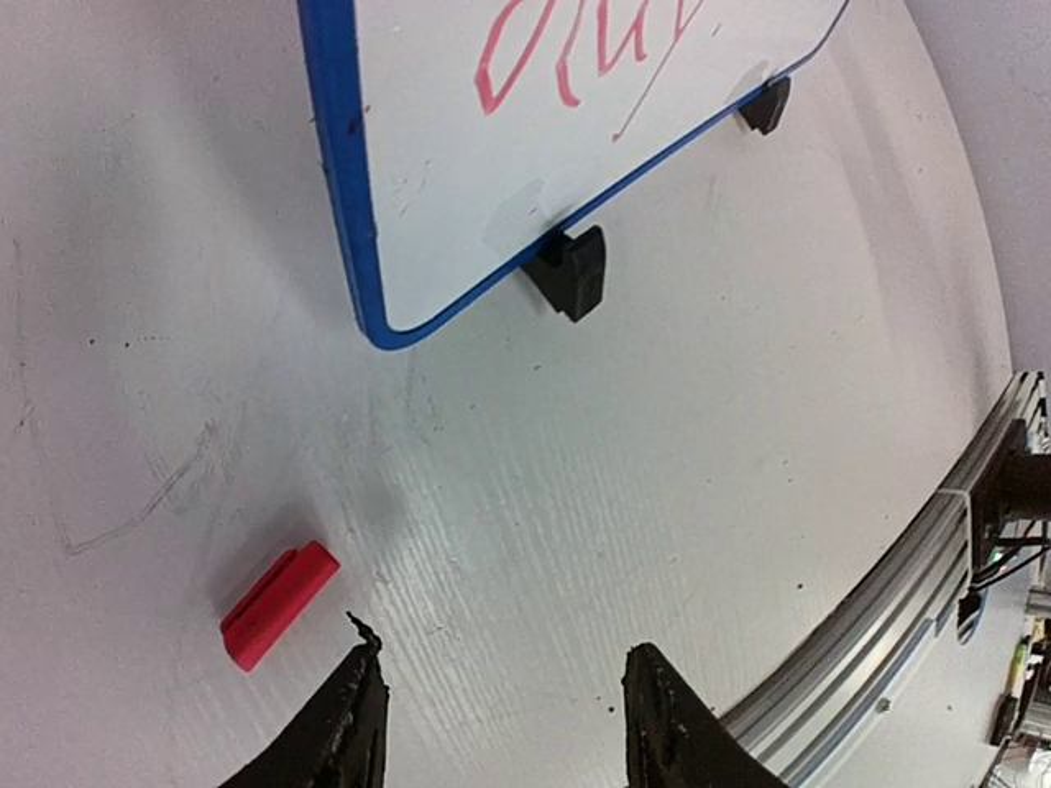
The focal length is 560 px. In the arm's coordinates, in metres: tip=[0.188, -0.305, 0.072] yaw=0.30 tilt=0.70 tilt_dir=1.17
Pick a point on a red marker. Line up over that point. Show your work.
Red marker: at (301, 573)
Spot straight below the gripper: (396, 574)
Offset right in the image ~ -0.029 m
Offset up in the image ~ 0.003 m
Image right, in the arm's axes = (cos(yaw), sin(yaw)) = (cos(0.30), sin(0.30)) = (0.955, 0.296)
Image up, in the arm's axes = (-sin(yaw), cos(yaw)) = (-0.296, 0.955)
Move = offset right * image right + offset up * image up = -0.029 * (0.955, 0.296) + 0.003 * (-0.296, 0.955) = (-0.029, -0.006) m
Target = tip + move = (0.188, -0.305) + (-0.029, -0.006) = (0.159, -0.311) m
Length of the move = sqrt((-0.029)**2 + (-0.006)**2) = 0.030 m
Lined up to begin with (within 0.02 m)? 0.030 >= 0.02, so no
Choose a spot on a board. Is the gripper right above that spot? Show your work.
Board: at (480, 123)
Spot straight below the gripper: (396, 574)
Offset right in the image ~ -0.010 m (as if seen from straight overhead; perspective puts the point's pixel right of the landing spot)
Offset up in the image ~ 0.095 m
Image right, in the arm's axes = (cos(yaw), sin(yaw)) = (cos(0.30), sin(0.30)) = (0.955, 0.296)
Image up, in the arm's axes = (-sin(yaw), cos(yaw)) = (-0.296, 0.955)
Move = offset right * image right + offset up * image up = -0.010 * (0.955, 0.296) + 0.095 * (-0.296, 0.955) = (-0.038, 0.088) m
Target = tip + move = (0.188, -0.305) + (-0.038, 0.088) = (0.150, -0.217) m
Length of the move = sqrt((-0.038)**2 + 0.088**2) = 0.096 m
Lined up (within 0.02 m)? 0.096 >= 0.02, so no
